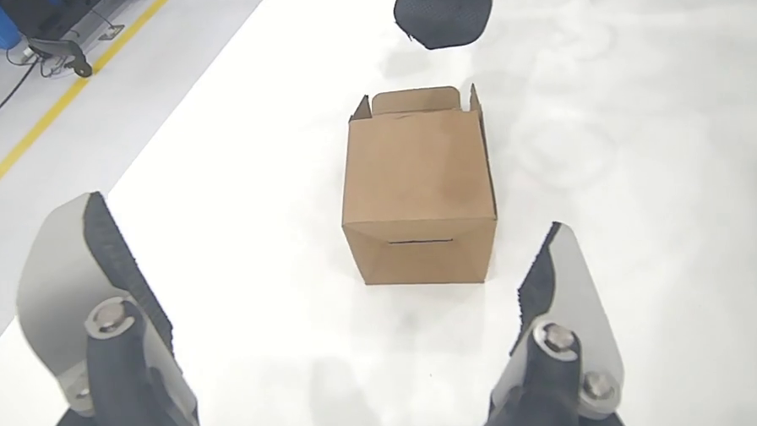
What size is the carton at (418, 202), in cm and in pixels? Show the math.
True size ≈ 13.7 cm
Endpoints: (417, 90), (420, 283)
Size in pixels = √((420 − 417)² + (283 − 90)²) = 193 px
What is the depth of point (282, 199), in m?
0.344
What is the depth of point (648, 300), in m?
0.240
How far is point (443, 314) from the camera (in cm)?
26.1
